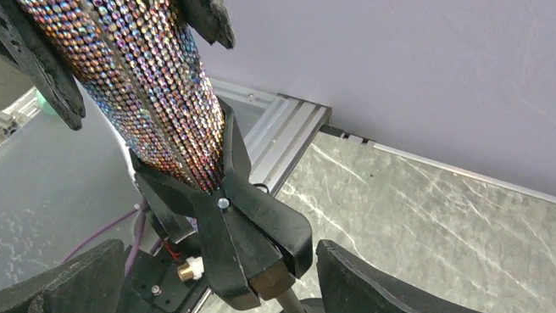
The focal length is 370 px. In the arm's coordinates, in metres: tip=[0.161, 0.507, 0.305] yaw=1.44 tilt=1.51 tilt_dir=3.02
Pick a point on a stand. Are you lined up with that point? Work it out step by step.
Stand: pixel (240, 242)
Spot straight below the gripper: (218, 248)
Error right in the picture ≈ 0.011 m
Error up in the picture ≈ -0.009 m
Picture right, in the arm's axes = (cos(yaw), sin(yaw)) = (cos(1.44), sin(1.44)) = (0.130, 0.991)
Picture up, in the arm's axes = (-sin(yaw), cos(yaw)) = (-0.991, 0.130)
Move = error right × picture right + error up × picture up = 0.011 × (0.130, 0.991) + (-0.009) × (-0.991, 0.130) = (0.010, 0.010) m
Goal = tip + move = (0.161, 0.507) + (0.010, 0.010) = (0.171, 0.517) m
Distance to move = √(0.010² + 0.010²) = 0.014 m
Lined up (within 0.02 m)? 0.014 < 0.02, so yes
